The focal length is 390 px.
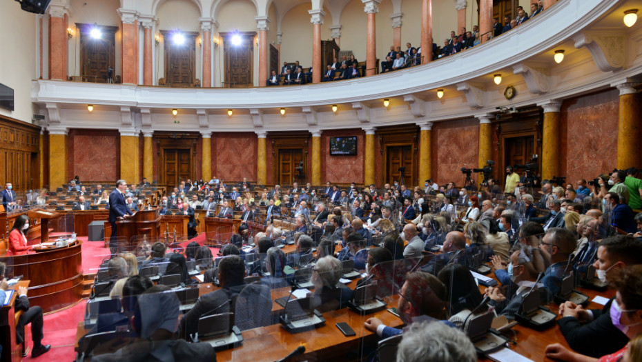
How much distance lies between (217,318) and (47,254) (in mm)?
4251

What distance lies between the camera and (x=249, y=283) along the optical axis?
3.45 meters

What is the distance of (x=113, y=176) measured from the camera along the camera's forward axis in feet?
56.1

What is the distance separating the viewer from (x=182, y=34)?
59.6 ft

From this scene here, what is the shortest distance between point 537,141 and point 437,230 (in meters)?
5.64

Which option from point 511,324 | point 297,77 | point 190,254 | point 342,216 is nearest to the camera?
point 511,324

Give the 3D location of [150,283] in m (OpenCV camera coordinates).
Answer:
(-1.30, 0.78, 2.96)

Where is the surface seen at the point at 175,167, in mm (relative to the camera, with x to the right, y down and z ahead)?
(-6680, -635, 17891)

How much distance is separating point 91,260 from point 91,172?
11.0 metres

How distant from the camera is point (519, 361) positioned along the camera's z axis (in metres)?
2.31

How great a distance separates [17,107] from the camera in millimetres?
14078

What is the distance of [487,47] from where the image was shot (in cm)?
1014

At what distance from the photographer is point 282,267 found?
4.86 metres

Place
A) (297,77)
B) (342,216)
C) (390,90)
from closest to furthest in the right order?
(342,216)
(390,90)
(297,77)

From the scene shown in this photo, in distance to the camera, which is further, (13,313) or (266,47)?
(266,47)

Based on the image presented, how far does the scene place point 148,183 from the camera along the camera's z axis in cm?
1608

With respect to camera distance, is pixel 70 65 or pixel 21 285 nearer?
pixel 21 285

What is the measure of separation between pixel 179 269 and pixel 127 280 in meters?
1.73

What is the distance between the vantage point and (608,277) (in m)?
2.04

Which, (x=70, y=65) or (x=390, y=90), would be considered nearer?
(x=390, y=90)

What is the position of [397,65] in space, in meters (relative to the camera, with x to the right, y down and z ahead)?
(2.75, -4.12, 13.91)

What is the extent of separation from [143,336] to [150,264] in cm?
282

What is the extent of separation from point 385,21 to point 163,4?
1020 cm
